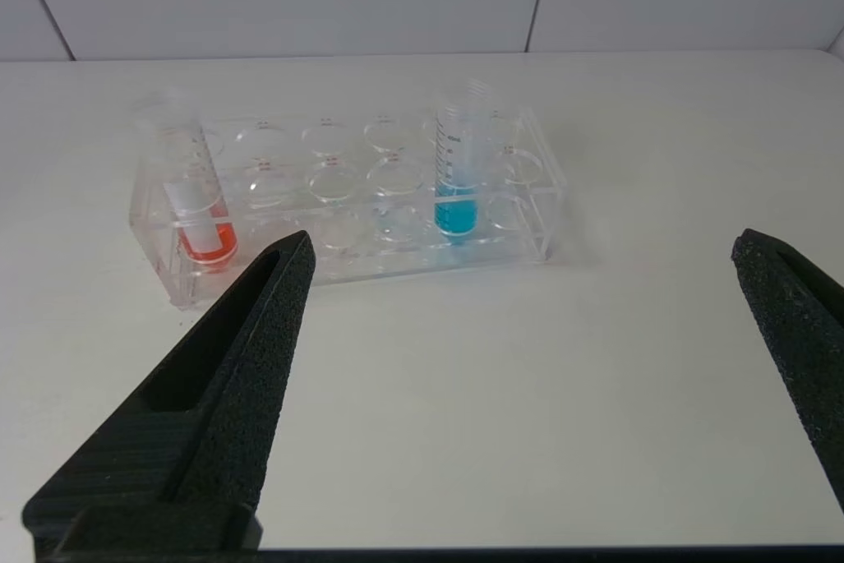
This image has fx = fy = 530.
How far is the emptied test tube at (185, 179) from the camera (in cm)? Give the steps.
Actual size ~ 2.7 cm
Edges: (162, 187), (215, 170)
Size in the image = sqrt((215 - 162)**2 + (187 - 170)**2) = 56 px
Depth = focal length * actual size / size in the image = 530 * 2.7 / 56 = 25.6 cm
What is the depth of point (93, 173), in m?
0.374
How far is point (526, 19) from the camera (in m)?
0.514
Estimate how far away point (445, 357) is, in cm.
33.3
